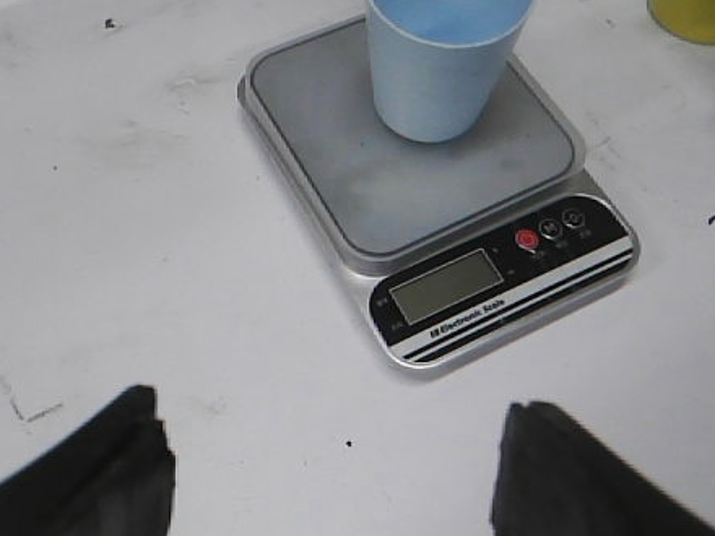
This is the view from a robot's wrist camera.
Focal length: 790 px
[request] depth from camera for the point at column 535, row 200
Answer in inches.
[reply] 16.2 in.
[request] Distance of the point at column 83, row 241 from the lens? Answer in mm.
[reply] 419 mm.
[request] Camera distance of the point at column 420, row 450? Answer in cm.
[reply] 37.4 cm.
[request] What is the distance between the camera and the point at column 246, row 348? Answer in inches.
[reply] 15.5 in.
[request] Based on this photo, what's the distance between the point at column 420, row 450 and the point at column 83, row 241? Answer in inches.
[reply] 8.1 in.
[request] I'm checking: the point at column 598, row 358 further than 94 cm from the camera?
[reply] No.
